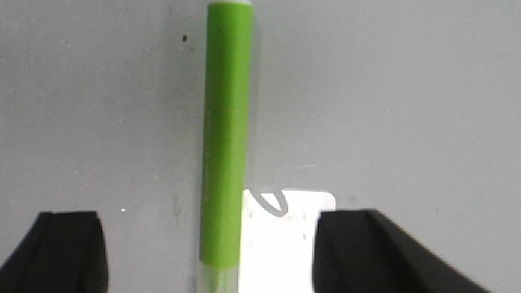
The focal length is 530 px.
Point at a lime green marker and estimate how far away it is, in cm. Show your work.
Pixel: (230, 12)
Edges: (202, 174), (243, 175)
Apparent size = sqrt((243 - 202)^2 + (175 - 174)^2) = 41 px
Physical size: about 1.5 cm
Distance = focal length * physical size / apparent size = 530 * 1.5 / 41 = 19.4 cm
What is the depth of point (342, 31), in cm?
20.4
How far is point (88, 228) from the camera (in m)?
0.106
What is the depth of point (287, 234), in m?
0.210
